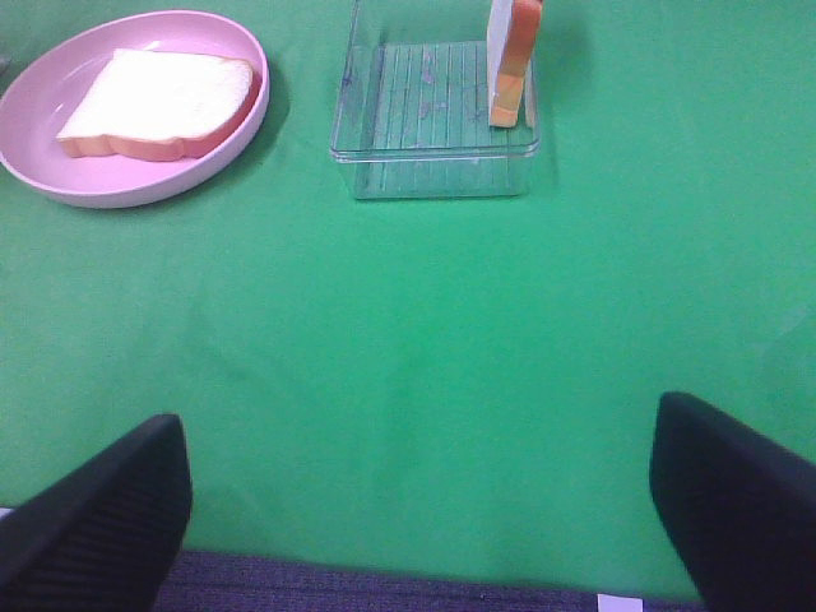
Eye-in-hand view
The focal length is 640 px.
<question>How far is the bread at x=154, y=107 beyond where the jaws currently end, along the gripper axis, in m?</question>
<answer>~0.379 m</answer>
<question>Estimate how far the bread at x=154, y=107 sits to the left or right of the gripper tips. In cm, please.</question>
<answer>left 17.4 cm</answer>
